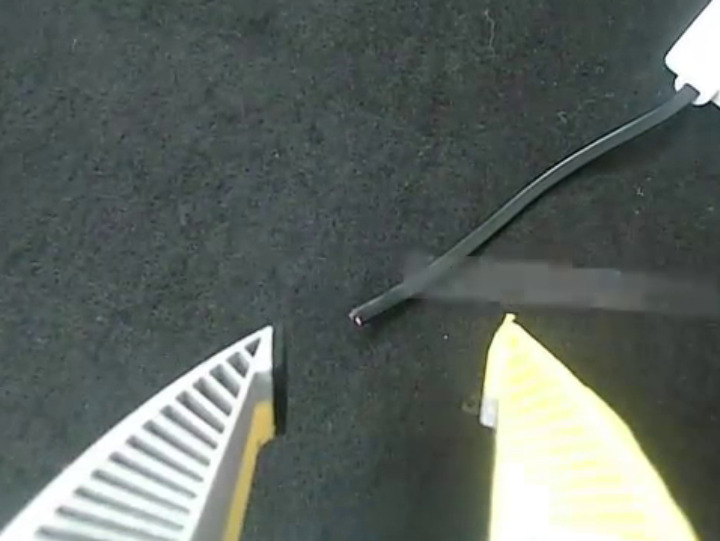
Operator: Depth reading at point (475,30) in centimetres? Tell me briefly.
Robot: In camera coordinates, point (475,30) has a depth of 22.4 centimeters.
Operator: Distance of point (74,11) from the lens in centimetres? Tell me briefly.
Robot: The camera is separated from point (74,11) by 21.6 centimeters.
Operator: how far between point (280,83) and point (538,321)
I need it in centimetres. Tell me briefly.
Robot: Going straight from point (280,83) to point (538,321) covers 10.6 centimeters.
Operator: If I drew a straight line from point (683,55) to point (222,107), how long would it be in centimetres? Tell me briefly.
Robot: The distance separating point (683,55) and point (222,107) is roughly 14.2 centimeters.
Operator: Taking 10 centimeters as the threshold, is point (128,175) beyond it from the camera? (Y/N)
Robot: Y
Operator: Can you tell how far point (222,107) is from the camera in centimetres? Tell me briefly.
Robot: In camera coordinates, point (222,107) has a depth of 20.9 centimeters.
Operator: distance camera point (280,83)
I need it in centimetres. Tell me briefly.
Robot: Relative to the camera, point (280,83) sits at a depth of 21.3 centimeters.
